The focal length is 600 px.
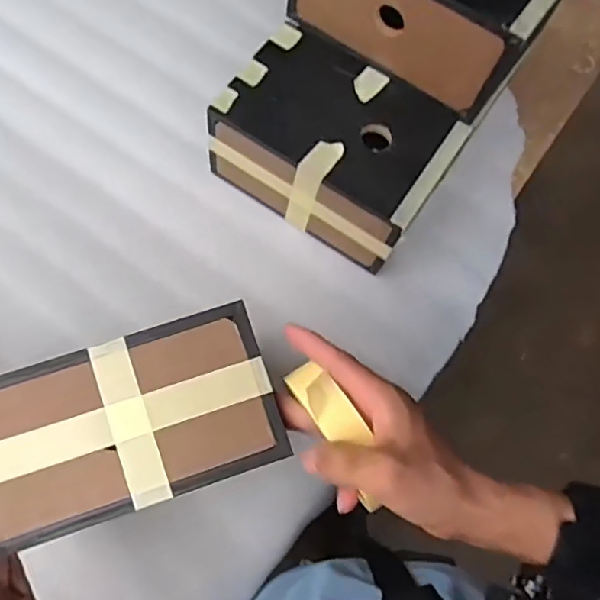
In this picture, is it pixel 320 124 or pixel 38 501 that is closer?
pixel 38 501

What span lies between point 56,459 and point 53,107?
43.2cm

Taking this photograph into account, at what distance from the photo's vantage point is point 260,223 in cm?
62.8

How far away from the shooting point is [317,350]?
412mm

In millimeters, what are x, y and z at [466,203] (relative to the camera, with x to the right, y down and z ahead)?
(175, -103, 650)

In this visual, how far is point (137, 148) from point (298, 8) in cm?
22.3

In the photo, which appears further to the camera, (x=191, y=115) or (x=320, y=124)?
(x=191, y=115)

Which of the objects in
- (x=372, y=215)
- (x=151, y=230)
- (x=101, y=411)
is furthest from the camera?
(x=151, y=230)

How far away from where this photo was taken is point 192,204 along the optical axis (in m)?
0.631

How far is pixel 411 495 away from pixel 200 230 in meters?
0.374

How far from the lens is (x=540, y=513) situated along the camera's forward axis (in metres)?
0.352

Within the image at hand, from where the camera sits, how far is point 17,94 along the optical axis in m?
0.644

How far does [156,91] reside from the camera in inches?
26.47

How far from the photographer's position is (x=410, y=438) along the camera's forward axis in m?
0.362

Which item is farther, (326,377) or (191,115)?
(191,115)

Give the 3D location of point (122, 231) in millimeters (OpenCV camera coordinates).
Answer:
(-185, -71, 609)

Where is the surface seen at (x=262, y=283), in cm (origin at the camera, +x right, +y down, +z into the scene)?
(-4.0, -1.7, 62.4)

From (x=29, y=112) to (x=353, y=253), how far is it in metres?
0.387

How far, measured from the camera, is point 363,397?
0.387m

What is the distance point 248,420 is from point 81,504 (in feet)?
0.391

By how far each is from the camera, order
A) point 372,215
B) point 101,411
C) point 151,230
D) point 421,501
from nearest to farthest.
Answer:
point 421,501 → point 101,411 → point 372,215 → point 151,230

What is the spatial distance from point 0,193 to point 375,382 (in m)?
0.447

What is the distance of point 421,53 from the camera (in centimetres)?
53.8
